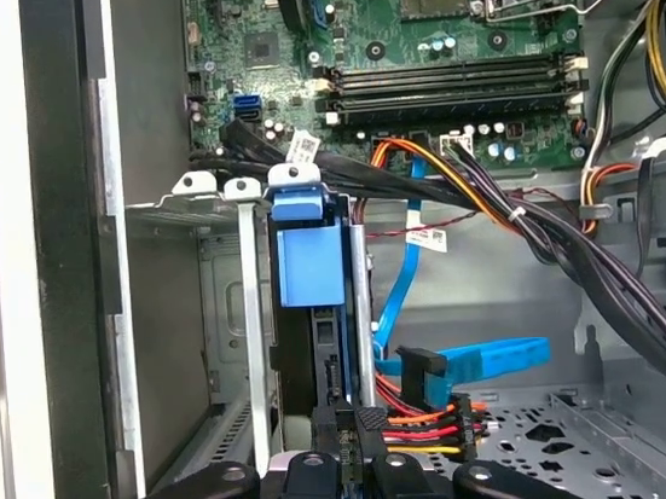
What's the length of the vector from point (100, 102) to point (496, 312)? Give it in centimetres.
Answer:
Roughly 26.0 centimetres in a straight line.
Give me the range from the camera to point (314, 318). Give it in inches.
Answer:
The camera is 6.5 inches from point (314, 318).
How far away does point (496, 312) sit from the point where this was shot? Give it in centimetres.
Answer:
Maybe 31.5 centimetres.
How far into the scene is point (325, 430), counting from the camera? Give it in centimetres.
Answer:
14.4 centimetres or so.
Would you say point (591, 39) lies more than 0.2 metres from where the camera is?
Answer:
Yes.
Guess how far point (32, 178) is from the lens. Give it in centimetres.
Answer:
It's about 14.5 centimetres away.
